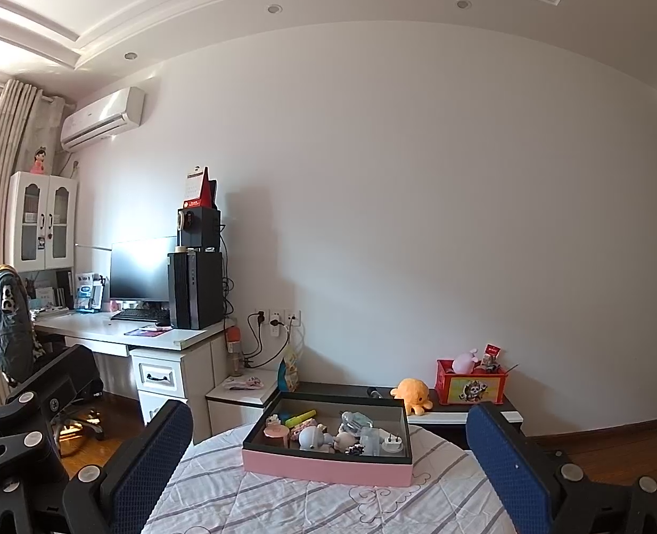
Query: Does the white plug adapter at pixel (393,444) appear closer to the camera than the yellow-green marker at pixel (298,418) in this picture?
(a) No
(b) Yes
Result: b
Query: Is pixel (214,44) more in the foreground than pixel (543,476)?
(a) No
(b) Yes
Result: a
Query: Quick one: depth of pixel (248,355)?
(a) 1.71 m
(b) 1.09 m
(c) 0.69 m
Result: a
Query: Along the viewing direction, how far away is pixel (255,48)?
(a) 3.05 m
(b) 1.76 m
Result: b
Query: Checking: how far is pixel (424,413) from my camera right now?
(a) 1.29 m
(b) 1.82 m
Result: a
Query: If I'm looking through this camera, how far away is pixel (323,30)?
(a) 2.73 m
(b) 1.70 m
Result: b
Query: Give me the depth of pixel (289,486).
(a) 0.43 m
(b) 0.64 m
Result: a
